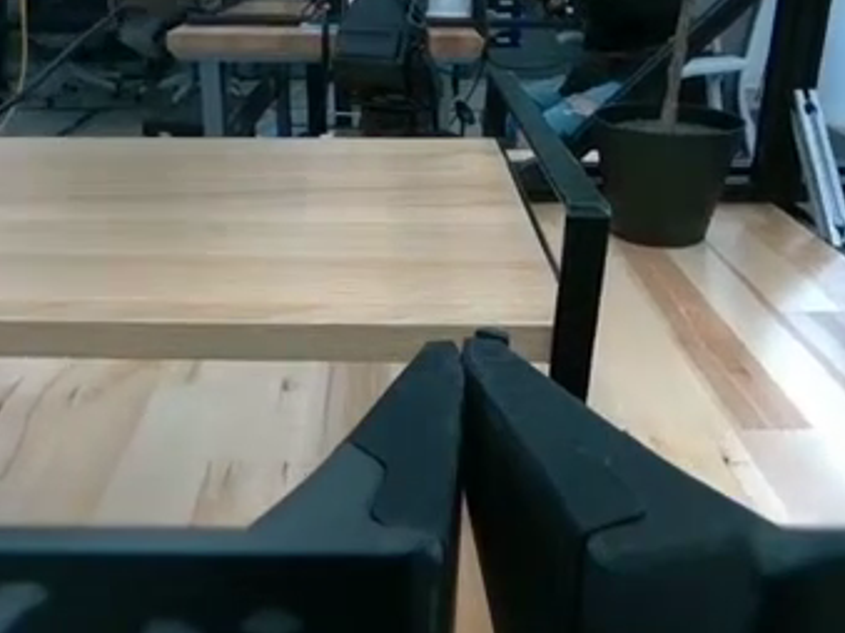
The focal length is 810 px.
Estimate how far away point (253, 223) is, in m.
0.276
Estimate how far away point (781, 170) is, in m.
0.739
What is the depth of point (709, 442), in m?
0.399
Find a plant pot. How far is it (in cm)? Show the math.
Position in the image: (666, 165)
Opposite edges: (604, 175), (726, 175)
Size in the image = 726 − 604 = 122 px
Physical size ≈ 9.4 cm
Distance from the camera = focal length × physical size / size in the image = 810 × 9.4 / 122 = 62.4 cm
